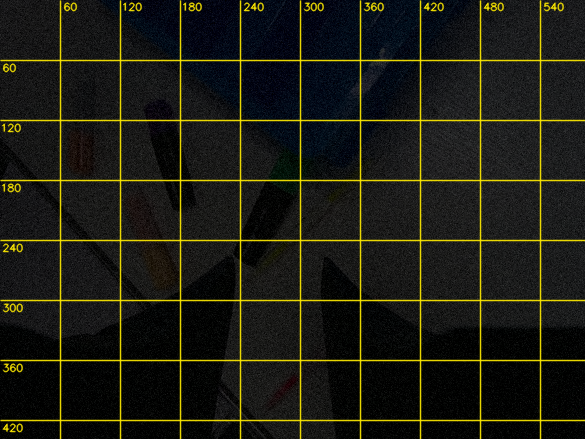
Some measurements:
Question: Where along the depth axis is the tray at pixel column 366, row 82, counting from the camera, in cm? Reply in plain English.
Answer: The estimated depth of the tray at pixel column 366, row 82 from the camera is 19.4 centimeters.

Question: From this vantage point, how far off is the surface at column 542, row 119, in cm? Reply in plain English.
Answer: From the lens, the surface at column 542, row 119 is about 23.3 centimeters away.

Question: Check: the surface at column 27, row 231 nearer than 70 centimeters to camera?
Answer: yes

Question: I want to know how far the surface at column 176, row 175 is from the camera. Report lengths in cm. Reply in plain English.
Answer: Seen from the camera, the surface at column 176, row 175 lies at a depth of 33.3 centimeters.

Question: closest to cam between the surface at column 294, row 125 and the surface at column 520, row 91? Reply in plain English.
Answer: Comparing the surface at column 294, row 125 with the surface at column 520, row 91, the nearer to the camera is the surface at column 520, row 91.

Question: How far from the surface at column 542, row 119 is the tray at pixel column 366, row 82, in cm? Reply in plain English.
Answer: The surface at column 542, row 119 lies at a distance from the tray at pixel column 366, row 82 of about 13.1 centimeters.

